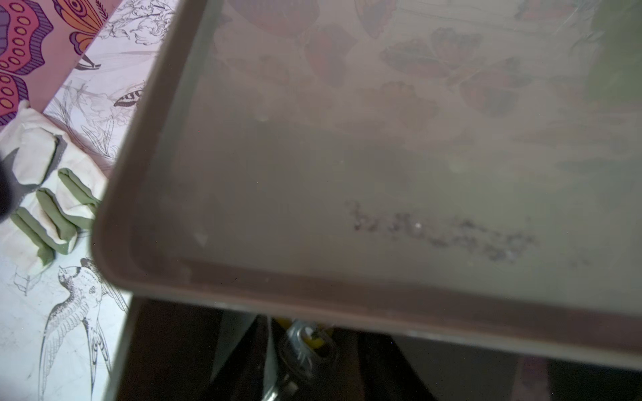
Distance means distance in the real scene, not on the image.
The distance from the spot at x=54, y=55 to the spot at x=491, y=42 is 60.5 centimeters.
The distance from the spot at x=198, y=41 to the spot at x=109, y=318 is 30.7 centimeters.
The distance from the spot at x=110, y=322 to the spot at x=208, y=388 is 28.2 centimeters.
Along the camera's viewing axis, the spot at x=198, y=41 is 7.8 centimeters out.
